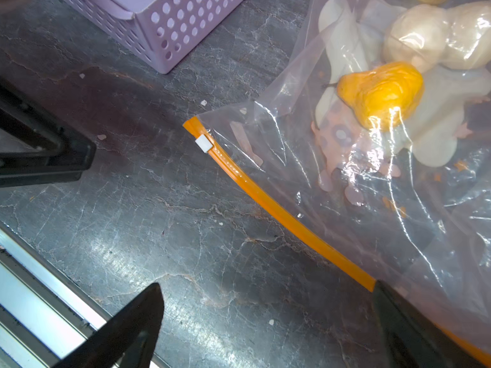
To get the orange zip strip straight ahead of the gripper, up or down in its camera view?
Up.
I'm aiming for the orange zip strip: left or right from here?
Left.
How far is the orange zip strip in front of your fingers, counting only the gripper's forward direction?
0.180 metres.
